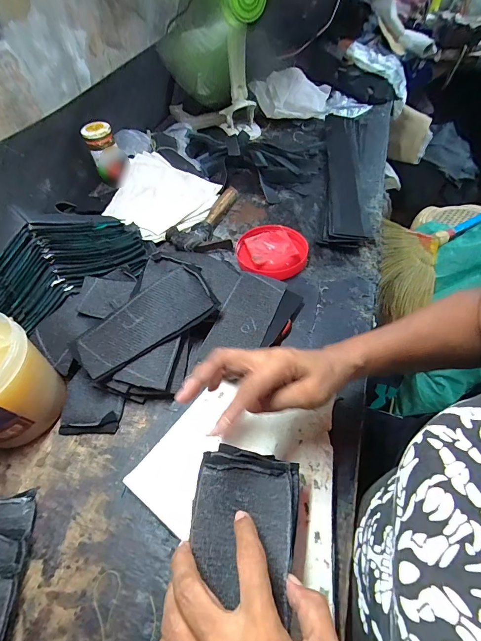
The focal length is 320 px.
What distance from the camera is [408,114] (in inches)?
43.49

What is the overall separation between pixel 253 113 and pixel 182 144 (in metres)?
0.217

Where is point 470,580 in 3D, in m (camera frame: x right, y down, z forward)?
(0.126, 0.143, 0.178)

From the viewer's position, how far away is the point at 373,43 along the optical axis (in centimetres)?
101.5

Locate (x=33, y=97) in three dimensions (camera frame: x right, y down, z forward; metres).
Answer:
(-0.384, -0.414, 0.602)

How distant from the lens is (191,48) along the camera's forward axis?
765 millimetres

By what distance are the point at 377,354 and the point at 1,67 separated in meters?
0.731

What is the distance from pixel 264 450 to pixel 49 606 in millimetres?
245

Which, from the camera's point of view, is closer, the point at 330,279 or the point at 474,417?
the point at 474,417

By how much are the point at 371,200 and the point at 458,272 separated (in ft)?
1.553

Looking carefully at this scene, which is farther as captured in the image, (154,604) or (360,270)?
(360,270)

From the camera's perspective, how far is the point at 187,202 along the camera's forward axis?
65.8 cm

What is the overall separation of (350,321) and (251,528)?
12.77 inches

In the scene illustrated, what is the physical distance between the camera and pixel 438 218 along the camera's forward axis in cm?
110.6

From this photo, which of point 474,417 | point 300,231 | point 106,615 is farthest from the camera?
point 300,231

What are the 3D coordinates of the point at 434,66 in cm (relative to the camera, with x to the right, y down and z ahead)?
(70.0, -91.7, 117.0)

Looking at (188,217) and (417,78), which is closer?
(188,217)

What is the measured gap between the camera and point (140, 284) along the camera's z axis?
0.449 meters

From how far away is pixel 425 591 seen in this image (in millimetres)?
191

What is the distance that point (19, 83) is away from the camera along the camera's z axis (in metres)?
0.570

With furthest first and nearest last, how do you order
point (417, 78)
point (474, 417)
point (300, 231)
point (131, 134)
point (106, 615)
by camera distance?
point (417, 78) > point (131, 134) > point (300, 231) > point (106, 615) > point (474, 417)

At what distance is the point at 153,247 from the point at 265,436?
1.275 feet

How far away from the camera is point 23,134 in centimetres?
58.7
